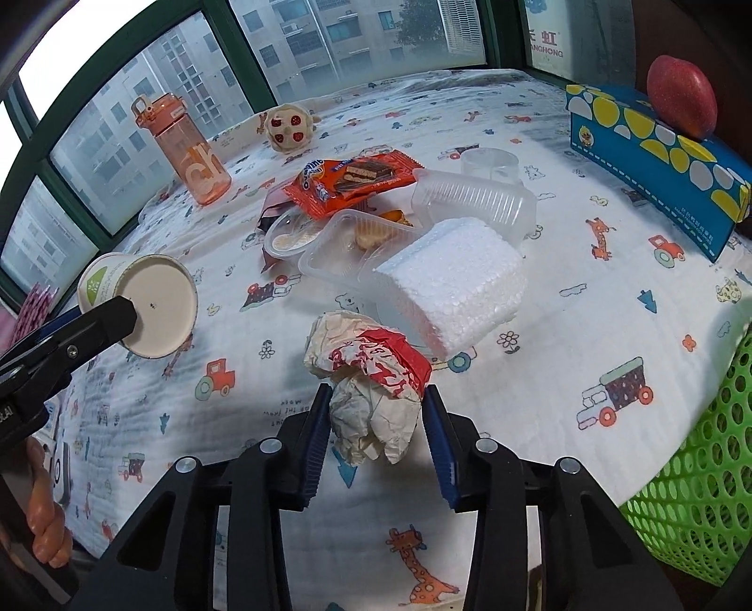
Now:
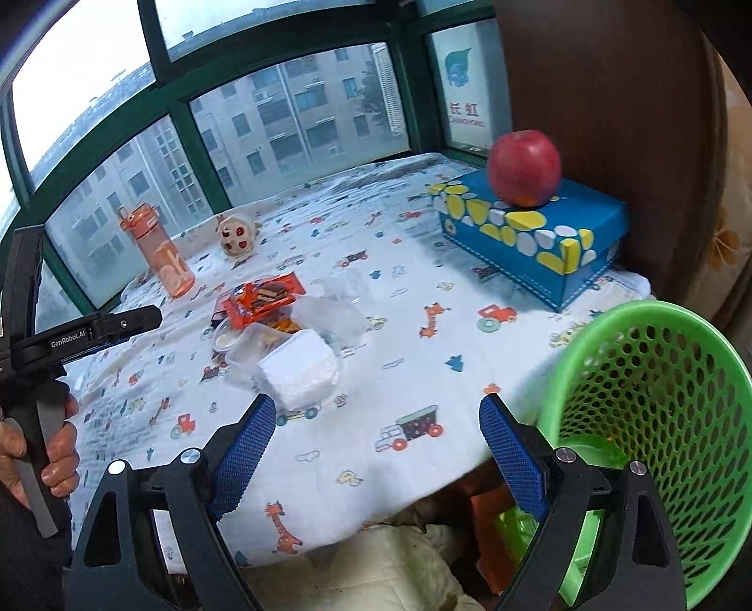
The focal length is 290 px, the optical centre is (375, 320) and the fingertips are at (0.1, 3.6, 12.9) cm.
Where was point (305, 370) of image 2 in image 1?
[485, 286]
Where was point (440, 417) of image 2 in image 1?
[648, 376]
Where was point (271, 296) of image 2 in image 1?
[368, 177]
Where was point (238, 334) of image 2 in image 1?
[319, 227]
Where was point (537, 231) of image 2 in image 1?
[715, 165]
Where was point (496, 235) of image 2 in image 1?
[662, 155]
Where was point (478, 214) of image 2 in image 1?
[639, 126]
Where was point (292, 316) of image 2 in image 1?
[414, 202]
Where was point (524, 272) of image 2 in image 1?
[684, 207]
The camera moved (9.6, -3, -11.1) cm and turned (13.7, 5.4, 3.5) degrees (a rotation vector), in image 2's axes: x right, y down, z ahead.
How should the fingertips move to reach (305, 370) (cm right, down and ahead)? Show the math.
Match in image 1: (485, 286)
Lens distortion: small
With the camera's turn undone = (485, 286) rotated by (-13.7, -5.4, -3.5) degrees = (454, 350)
Shift in x = 454 - 305 = 149 px
Pixels from centre = 454 - 375 = 79 px
Depth = (focal length · move right - pixels from centre · move ahead) / shift = (290 · 9.6 - 79 · (-11.1)) / 149 = (2784 - (-876.9)) / 149 = 3660.9 / 149 = 24.6 cm
Right of the camera ≈ -6.1 cm
Down from the camera ≈ 4.4 cm
From the fingertips = (right, down, depth) - fingertips = (-6.1, 4.4, 24.6) - (0.1, 3.6, 12.9) = (-6.2, 0.8, 11.7) cm
Between the fingers? no
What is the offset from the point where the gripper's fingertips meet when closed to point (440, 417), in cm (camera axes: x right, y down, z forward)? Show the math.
Match in image 1: (648, 376)
Lens distortion: too large to triangulate
Estimated depth ≈ 22.3 cm
Right of the camera ≈ 5.3 cm
Down from the camera ≈ 7.9 cm
From the fingertips = (right, down, depth) - fingertips = (5.3, 7.9, 22.3) - (0.1, 3.6, 12.9) = (5.2, 4.3, 9.4) cm
Between the fingers? no
